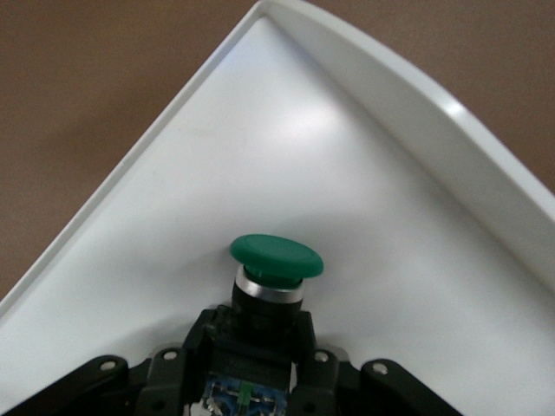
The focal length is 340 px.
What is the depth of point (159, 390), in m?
0.095
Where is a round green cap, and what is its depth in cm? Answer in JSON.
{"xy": [276, 262], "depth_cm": 14.7}
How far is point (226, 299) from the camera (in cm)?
18.4
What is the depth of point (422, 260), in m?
0.150
